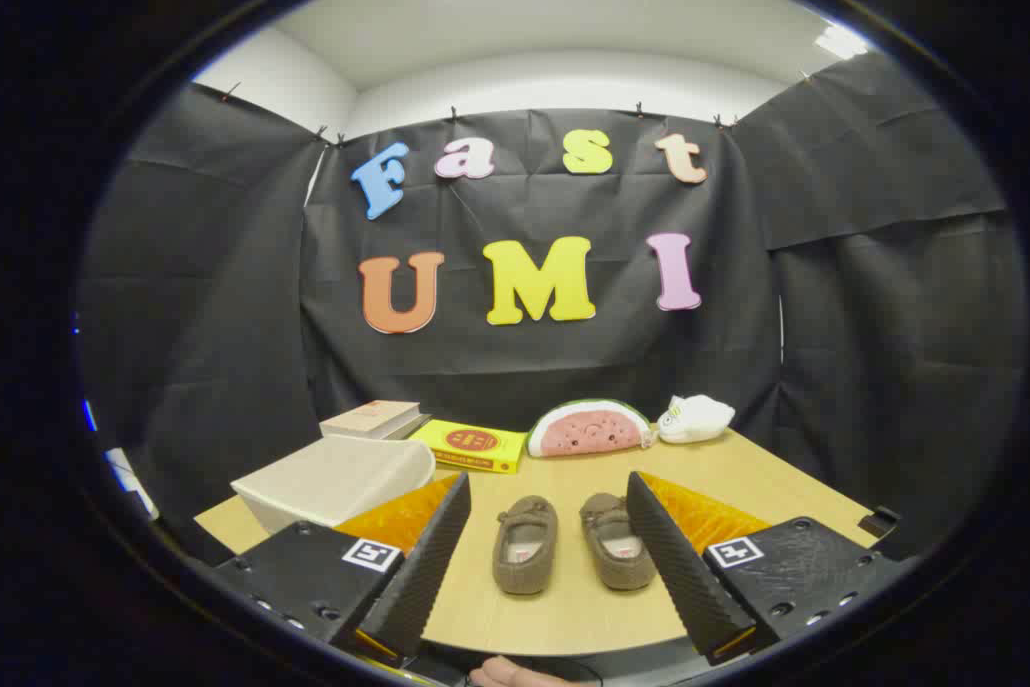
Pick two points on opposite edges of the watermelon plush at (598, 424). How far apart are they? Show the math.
Actual size ≈ 28.8 cm
Opposite edges: (530, 431), (648, 420)
Size in pixels = √((648 - 530)² + (431 - 420)²) = 119 px
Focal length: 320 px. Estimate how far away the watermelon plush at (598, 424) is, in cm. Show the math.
Distance from the camera = focal length × actual size / size in pixels = 320 × 28.8 / 119 = 77.4 cm
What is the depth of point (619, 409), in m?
0.752
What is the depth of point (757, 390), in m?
1.047
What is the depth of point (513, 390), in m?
1.047
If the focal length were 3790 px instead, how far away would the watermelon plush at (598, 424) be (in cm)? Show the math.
Distance from the camera = focal length × actual size / size in pixels = 3790 × 28.8 / 119 = 917.2 cm
